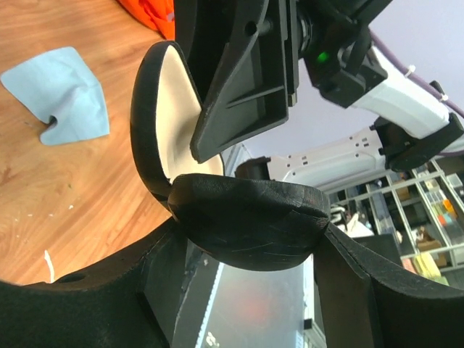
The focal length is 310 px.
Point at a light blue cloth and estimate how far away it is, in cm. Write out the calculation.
Location: (51, 83)
Edge pixels: (36, 56), (80, 140)
Apparent size = sqrt((80 - 36)^2 + (140 - 56)^2) = 95 px
True size: about 11.6 cm
Depth = focal length * true size / apparent size = 310 * 11.6 / 95 = 37.9 cm
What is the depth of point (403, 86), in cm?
36.8
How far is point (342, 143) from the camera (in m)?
0.526
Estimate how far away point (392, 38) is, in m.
0.712
